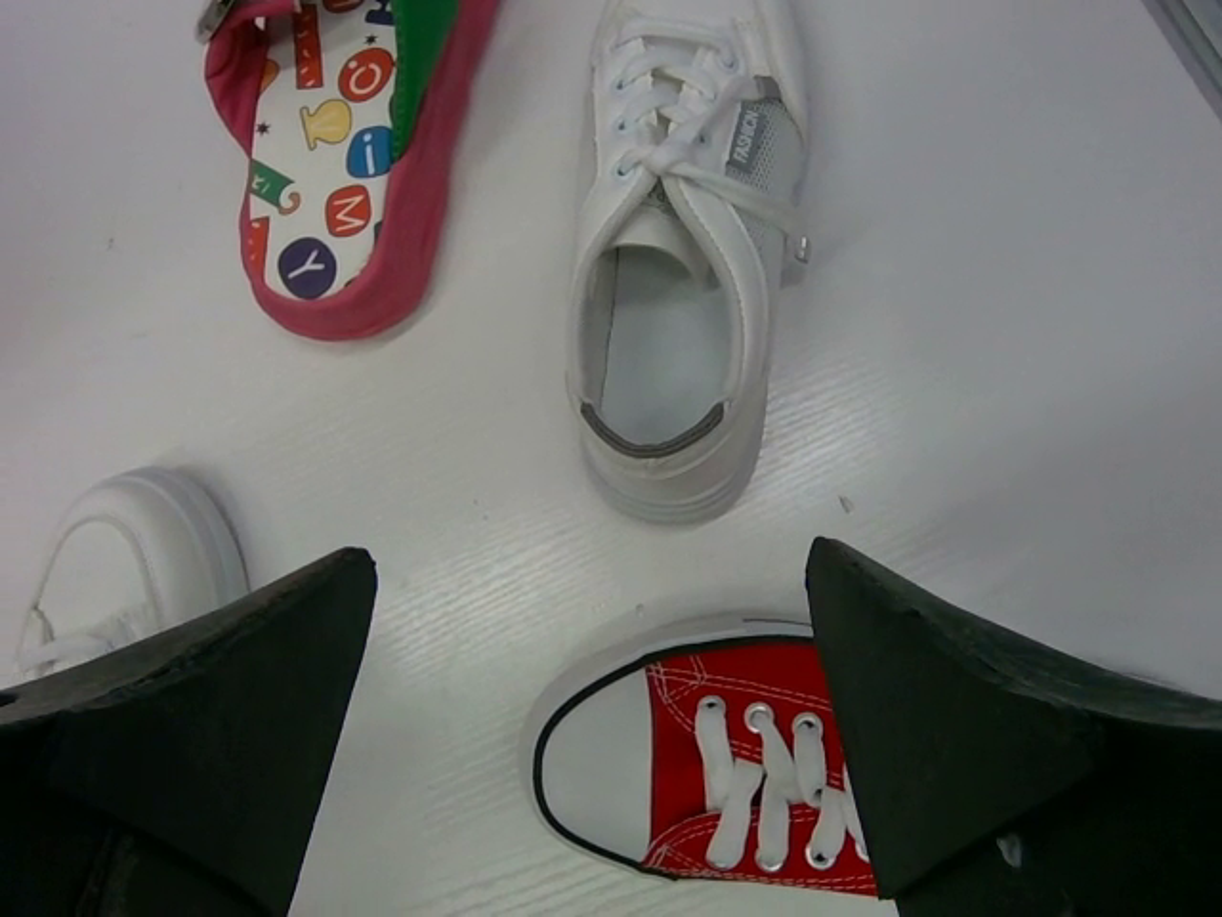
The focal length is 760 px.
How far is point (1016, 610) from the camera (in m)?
0.282
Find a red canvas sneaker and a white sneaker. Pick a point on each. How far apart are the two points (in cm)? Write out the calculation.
Red canvas sneaker: at (684, 755), depth ≈ 25.2 cm
White sneaker: at (690, 234), depth ≈ 25.4 cm
Offset in the image plane ≈ 17.5 cm
Depth offset = 25.4 - 25.2 = 0.2 cm
Distance = √(offset in the image plane² + depth offset²) = √(17.5² + 0.2²) = 17.5 cm
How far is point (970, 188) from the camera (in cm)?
30.2
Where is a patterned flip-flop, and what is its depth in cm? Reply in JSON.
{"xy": [340, 96], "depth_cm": 31.1}
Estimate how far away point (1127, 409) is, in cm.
28.3
